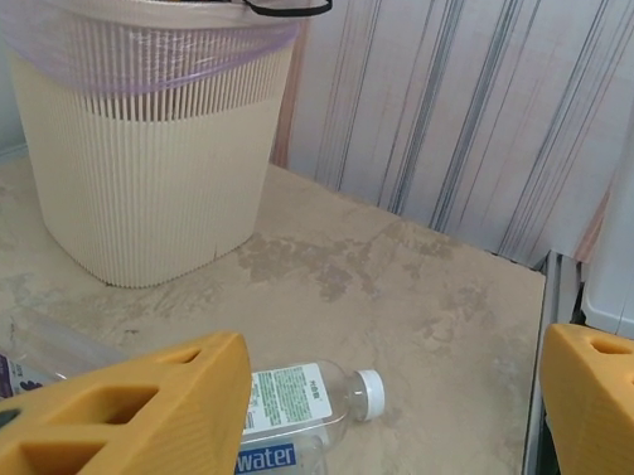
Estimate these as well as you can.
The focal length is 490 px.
Operator: In the picture, would the bin at (149, 97) be moved right or left to get to the white-capped bottle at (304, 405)?
(A) right
(B) left
Robot: A
Operator: in the picture, is the white-capped bottle down or up relative to the bin at (149, 97)?
(A) down
(B) up
Robot: A
Operator: With a forward move of 92 mm, do the fingertips end up short of where they'd be level with the white-capped bottle?
(A) Yes
(B) No
Robot: A
